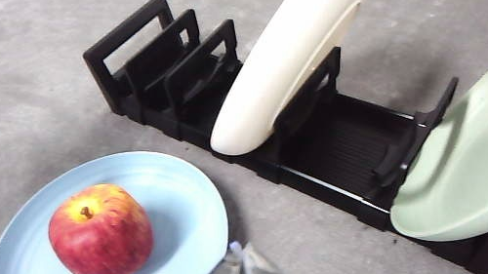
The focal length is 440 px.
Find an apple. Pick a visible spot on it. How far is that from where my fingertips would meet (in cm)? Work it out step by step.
Where the fingertips would meet: pixel (242, 258), depth ≈ 13.4 cm
Apple: pixel (100, 229), depth ≈ 31.1 cm
Ahead = object depth - fingertip depth = 31.1 - 13.4 = 17.7 cm
Right of the fingertips ≈ -10.1 cm
Down from the fingertips ≈ 1.3 cm
Total distance = sqrt(ahead^2 + right^2 + down^2) = sqrt(17.7^2 + (-10.1)^2 + 1.3^2) = 20.4 cm
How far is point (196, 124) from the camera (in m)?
0.451
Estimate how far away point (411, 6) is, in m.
0.528
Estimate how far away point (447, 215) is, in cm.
29.8
